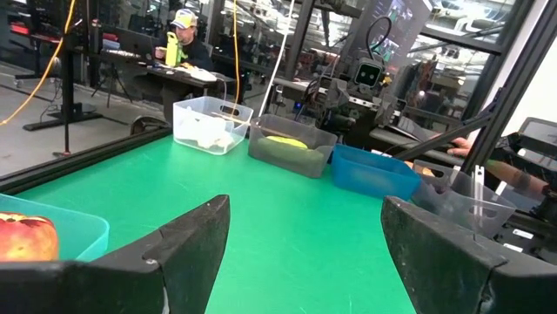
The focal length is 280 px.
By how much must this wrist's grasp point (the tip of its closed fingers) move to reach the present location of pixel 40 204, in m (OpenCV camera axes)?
(-0.213, 0.018, 0.126)

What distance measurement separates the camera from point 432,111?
3347mm

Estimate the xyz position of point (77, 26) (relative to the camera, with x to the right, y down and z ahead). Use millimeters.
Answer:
(-1421, -930, 1954)

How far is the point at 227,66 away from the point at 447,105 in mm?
2600

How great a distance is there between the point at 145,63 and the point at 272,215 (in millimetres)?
2143

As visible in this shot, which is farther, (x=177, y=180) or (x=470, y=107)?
(x=470, y=107)

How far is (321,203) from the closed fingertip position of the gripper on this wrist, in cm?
42.7

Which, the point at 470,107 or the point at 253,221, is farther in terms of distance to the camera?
the point at 470,107

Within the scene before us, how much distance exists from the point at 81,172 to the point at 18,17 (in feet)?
8.05

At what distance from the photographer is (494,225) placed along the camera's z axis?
54.3 cm

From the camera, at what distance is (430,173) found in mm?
730

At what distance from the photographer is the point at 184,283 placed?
0.225ft

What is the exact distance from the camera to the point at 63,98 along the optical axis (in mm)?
2508

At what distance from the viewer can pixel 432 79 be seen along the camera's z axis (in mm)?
3270

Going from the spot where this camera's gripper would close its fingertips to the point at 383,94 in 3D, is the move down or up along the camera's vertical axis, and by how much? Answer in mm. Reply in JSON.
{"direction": "up", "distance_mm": 151}

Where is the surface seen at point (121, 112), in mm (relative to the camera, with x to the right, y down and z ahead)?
(-1793, -535, 3150)

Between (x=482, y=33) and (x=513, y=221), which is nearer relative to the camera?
(x=513, y=221)

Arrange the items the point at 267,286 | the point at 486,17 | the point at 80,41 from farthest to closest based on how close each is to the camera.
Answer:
the point at 486,17 > the point at 80,41 > the point at 267,286

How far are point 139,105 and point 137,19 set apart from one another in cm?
100.5

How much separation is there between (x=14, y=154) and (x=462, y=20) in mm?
4221

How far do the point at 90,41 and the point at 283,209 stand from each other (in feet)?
7.42

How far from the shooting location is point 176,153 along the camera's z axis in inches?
22.20

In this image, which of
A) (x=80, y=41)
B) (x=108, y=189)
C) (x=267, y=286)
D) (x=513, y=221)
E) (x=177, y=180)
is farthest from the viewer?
(x=80, y=41)

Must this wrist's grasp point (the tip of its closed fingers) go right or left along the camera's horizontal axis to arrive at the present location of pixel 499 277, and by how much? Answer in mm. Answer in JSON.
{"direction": "right", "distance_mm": 33}

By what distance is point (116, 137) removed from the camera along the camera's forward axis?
2517 millimetres

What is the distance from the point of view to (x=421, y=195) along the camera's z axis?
619 millimetres

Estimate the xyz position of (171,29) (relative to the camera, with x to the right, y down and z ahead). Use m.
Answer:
(-1.011, -1.207, 2.596)
